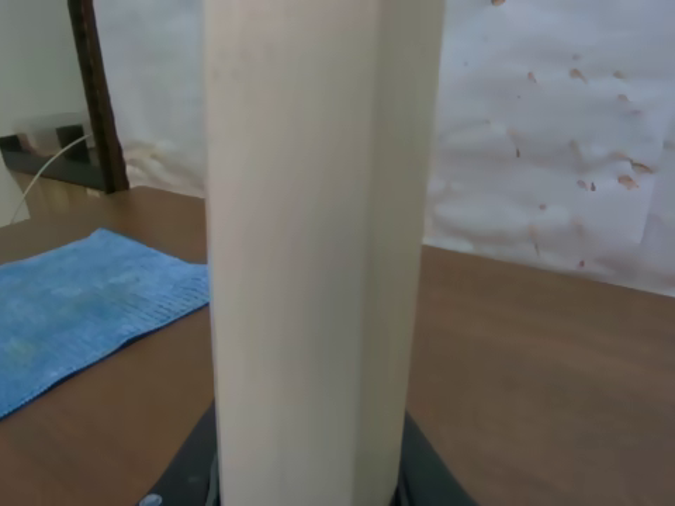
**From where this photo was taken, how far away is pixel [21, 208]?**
1524 mm

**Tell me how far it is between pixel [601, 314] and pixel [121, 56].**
834 mm

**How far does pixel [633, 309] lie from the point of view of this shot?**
403 mm

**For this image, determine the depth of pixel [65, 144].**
1263 mm

